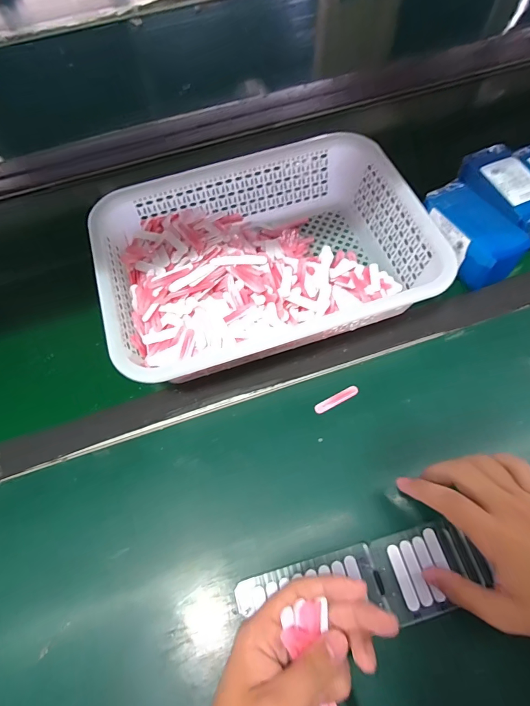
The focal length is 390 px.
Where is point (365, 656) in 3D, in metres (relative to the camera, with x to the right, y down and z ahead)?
(0.062, 0.186, 0.227)

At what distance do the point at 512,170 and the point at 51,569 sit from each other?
67.1 cm

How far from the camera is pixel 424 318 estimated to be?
0.460 meters

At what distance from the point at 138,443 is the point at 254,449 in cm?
12.1

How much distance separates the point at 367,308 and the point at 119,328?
268mm

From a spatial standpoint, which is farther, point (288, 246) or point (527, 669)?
point (288, 246)

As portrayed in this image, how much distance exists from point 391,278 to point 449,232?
0.272 ft

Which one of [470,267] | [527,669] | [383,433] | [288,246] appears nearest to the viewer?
[527,669]

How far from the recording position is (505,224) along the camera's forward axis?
0.455 m

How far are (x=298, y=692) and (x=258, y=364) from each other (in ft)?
0.945

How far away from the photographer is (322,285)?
1.475ft

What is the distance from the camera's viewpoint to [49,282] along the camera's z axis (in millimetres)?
1303

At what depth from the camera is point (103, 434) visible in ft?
1.349

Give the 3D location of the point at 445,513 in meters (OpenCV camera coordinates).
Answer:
(0.139, 0.124, 0.289)

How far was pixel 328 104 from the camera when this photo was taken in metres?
0.702

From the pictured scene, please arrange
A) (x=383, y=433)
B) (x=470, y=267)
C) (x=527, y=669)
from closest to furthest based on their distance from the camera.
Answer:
(x=527, y=669) → (x=383, y=433) → (x=470, y=267)

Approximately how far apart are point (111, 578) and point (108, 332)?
0.229 m

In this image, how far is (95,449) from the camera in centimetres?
40.4

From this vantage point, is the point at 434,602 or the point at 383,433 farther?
the point at 383,433

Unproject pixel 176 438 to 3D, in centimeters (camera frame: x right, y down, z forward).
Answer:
(-9.3, 8.9, 40.1)

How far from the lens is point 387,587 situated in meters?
0.321

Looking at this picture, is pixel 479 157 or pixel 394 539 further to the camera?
pixel 479 157

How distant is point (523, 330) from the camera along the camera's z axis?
0.435 metres
